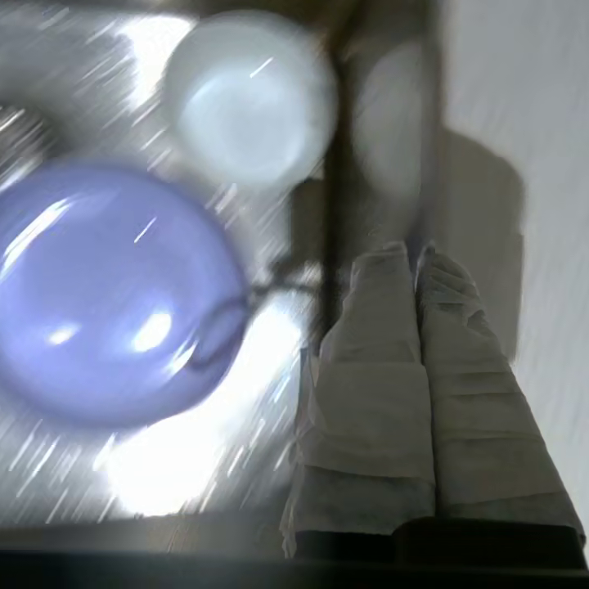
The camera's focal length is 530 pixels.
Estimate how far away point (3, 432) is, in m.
0.385
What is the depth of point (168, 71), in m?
0.381
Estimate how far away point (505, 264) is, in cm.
23.3
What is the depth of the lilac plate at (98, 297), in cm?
39.6
